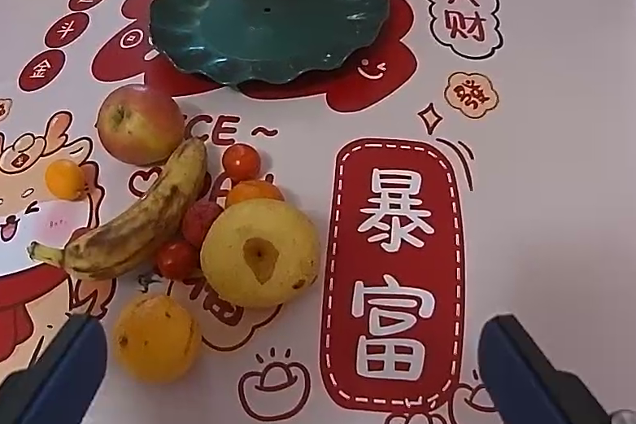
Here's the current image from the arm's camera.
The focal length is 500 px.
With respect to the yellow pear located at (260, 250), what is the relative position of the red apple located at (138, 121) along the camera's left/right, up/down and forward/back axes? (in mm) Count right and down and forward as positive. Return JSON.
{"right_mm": -94, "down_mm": -84, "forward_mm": 64}
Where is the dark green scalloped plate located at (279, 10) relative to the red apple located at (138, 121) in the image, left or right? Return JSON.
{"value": "right"}
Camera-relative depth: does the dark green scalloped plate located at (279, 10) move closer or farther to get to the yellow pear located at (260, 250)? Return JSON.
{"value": "closer"}
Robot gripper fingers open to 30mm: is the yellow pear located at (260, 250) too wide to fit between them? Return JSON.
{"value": true}
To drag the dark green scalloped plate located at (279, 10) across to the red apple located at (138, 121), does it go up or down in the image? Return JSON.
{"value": "down"}
